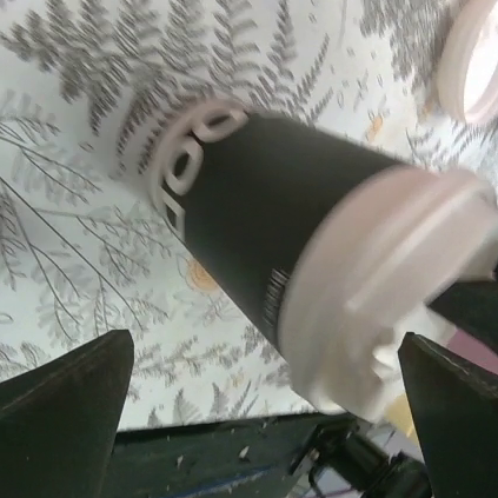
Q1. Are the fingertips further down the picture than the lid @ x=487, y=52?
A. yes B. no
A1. A.

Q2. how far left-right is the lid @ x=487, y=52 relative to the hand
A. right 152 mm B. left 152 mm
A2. A.

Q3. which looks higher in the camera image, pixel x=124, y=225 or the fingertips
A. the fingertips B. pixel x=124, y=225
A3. B.

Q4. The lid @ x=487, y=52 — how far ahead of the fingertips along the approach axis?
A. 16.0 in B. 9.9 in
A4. B.

